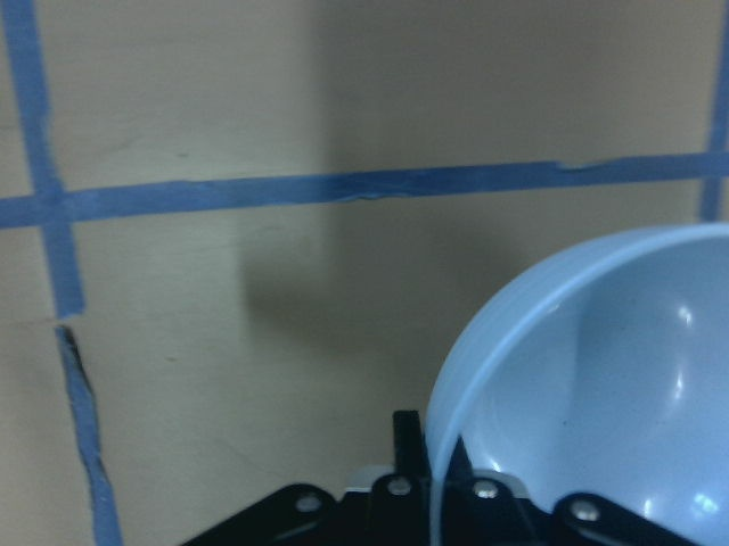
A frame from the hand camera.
Operator: How far does the surface at (599, 421) lie from the point of view of this shot?
1) 9.3 centimetres
2) 35.8 centimetres
3) 18.3 centimetres
4) 4.8 centimetres
Robot: 3
Operator: How far is the surface at (391, 215) located from the surface at (599, 421)?
1) 15.2 centimetres
2) 10.2 centimetres
Robot: 2
Operator: Roughly how far is the surface at (32, 506) from the surface at (50, 519) in the actual scene?
Robot: 0.8 centimetres
Operator: Does the surface at (88, 250) sit beyond the 10 centimetres mark from the camera?
1) Yes
2) No
Robot: 1
Operator: Length of the straight line joining the surface at (88, 250) and the surface at (177, 196)?
1) 1.9 centimetres
2) 3.5 centimetres
Robot: 2
Operator: The surface at (539, 168) is how far from the camera?
1) 19.4 centimetres
2) 11.4 centimetres
Robot: 1
